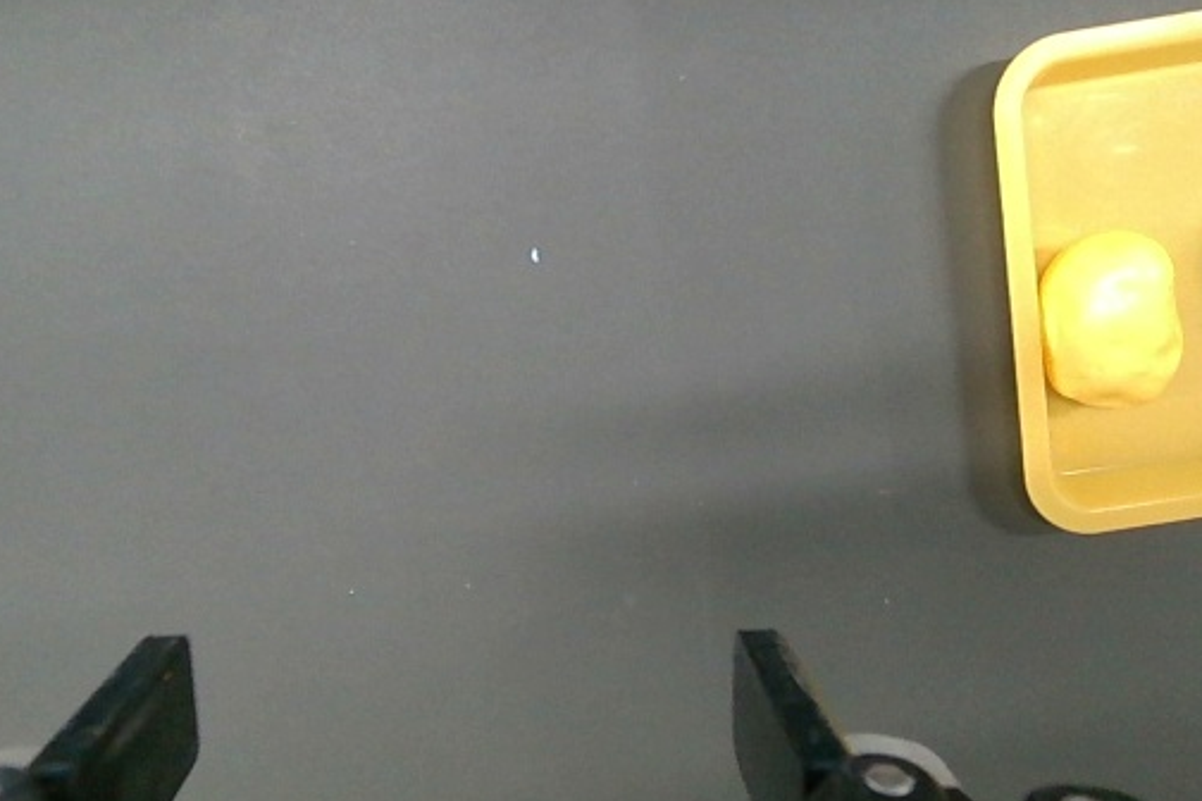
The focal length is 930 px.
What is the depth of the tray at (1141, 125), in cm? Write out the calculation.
Real span: about 26.3 cm
Edges: (1137, 22), (1137, 525)
Span in the image = 525 - 22 = 503 px
Distance from the camera = focal length * real span / span in the image = 930 * 26.3 / 503 = 48.6 cm
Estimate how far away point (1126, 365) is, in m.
0.455
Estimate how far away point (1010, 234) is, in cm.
47.0
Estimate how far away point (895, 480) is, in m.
0.517
